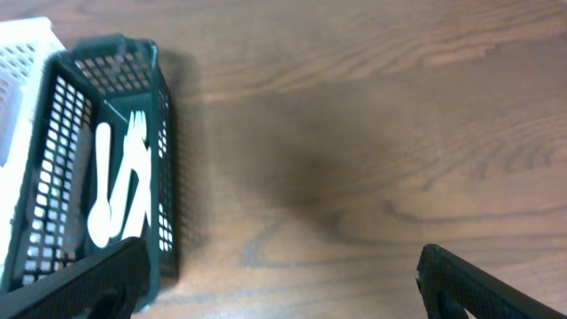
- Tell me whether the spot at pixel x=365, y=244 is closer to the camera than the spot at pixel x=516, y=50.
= Yes.
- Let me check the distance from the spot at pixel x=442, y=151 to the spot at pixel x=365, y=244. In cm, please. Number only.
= 15.8
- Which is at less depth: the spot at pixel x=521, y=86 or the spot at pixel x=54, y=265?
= spot at pixel x=54, y=265
